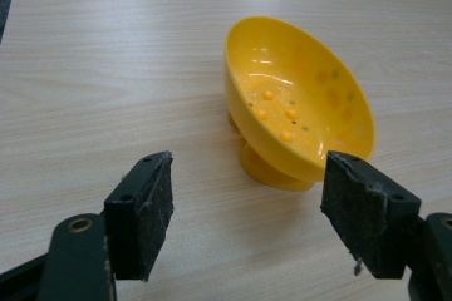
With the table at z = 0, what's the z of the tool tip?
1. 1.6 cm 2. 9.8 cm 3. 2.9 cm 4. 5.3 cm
4. 5.3 cm

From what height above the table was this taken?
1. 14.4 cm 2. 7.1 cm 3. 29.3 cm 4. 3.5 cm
1. 14.4 cm

